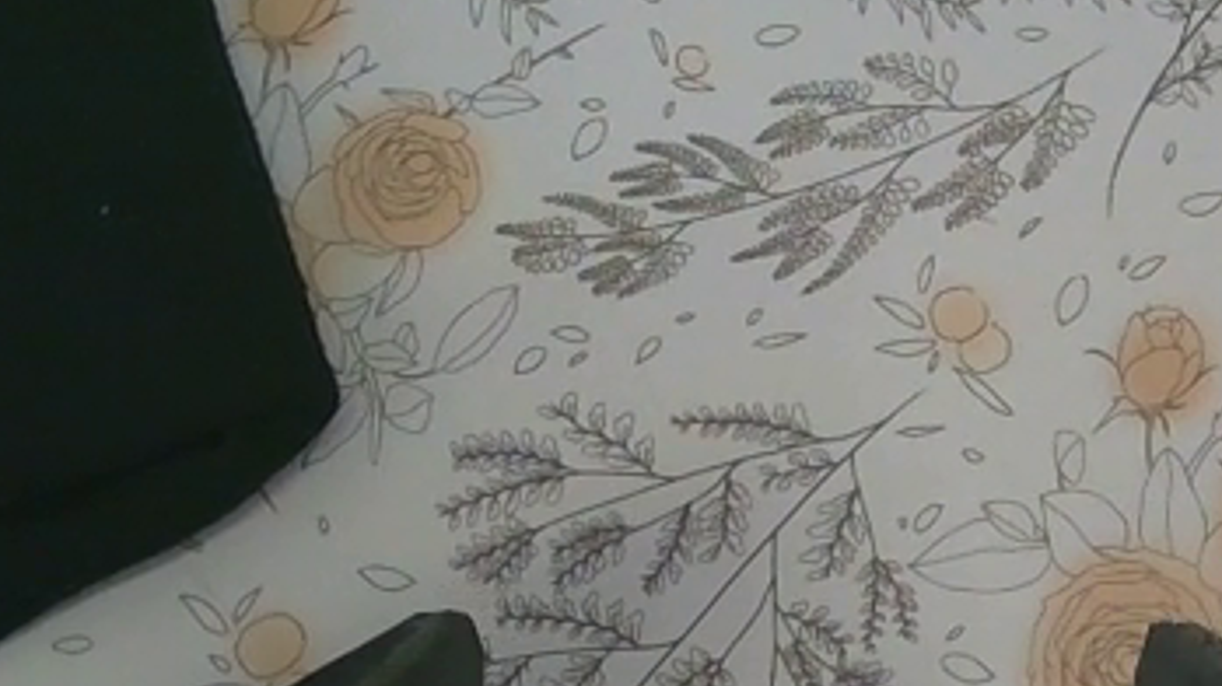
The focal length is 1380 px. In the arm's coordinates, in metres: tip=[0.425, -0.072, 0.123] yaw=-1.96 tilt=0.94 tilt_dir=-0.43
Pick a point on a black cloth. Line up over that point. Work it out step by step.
Black cloth: pixel (26, 358)
Where the gripper would land: (782, 615)
Gap right in the image ≈ -0.127 m
Gap up in the image ≈ 0.043 m
Image right, in the arm's axes = (cos(yaw), sin(yaw)) = (cos(-1.96), sin(-1.96)) = (-0.379, -0.925)
Image up, in the arm's axes = (-sin(yaw), cos(yaw)) = (0.925, -0.379)
Move = gap right × image right + gap up × image up = -0.127 × (-0.379, -0.925) + 0.043 × (0.925, -0.379) = (0.088, 0.101) m
Goal = tip + move = (0.425, -0.072) + (0.088, 0.101) = (0.513, 0.029) m
Distance to move = √(0.088² + 0.101²) = 0.134 m
Already lined up (within 0.02 m)? 0.134 ≥ 0.02, so no
